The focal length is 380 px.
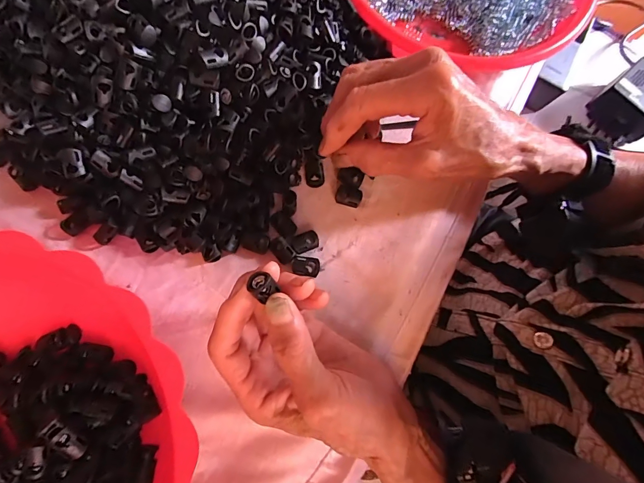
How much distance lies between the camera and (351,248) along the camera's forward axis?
0.933 ft

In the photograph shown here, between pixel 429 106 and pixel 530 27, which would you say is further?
pixel 530 27

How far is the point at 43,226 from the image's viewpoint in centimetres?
26.7

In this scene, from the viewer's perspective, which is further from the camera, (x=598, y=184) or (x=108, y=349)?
(x=598, y=184)

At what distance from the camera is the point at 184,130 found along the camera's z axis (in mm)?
260

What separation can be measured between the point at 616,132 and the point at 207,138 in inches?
20.61

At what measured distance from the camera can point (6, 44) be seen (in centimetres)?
26.9

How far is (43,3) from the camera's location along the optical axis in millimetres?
270

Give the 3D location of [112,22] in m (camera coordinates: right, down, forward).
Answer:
(-0.142, -0.148, 0.249)

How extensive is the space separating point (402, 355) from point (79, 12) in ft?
1.090

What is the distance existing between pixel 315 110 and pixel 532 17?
21.6cm

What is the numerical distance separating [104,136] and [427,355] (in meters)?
0.345

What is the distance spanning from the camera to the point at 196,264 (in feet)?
0.891

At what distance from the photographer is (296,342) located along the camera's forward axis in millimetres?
194

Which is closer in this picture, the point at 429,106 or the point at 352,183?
the point at 429,106

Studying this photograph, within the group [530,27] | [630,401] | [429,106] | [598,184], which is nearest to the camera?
[429,106]

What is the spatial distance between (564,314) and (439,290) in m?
0.096

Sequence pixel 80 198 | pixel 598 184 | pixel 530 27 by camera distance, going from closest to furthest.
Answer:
pixel 80 198
pixel 598 184
pixel 530 27

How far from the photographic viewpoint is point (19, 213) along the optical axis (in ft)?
0.879

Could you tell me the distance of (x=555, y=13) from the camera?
334 mm

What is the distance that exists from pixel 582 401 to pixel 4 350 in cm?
39.6

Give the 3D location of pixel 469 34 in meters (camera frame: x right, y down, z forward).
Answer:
(0.127, -0.180, 0.335)

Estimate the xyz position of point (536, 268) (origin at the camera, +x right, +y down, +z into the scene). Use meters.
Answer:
(0.197, 0.025, 0.357)
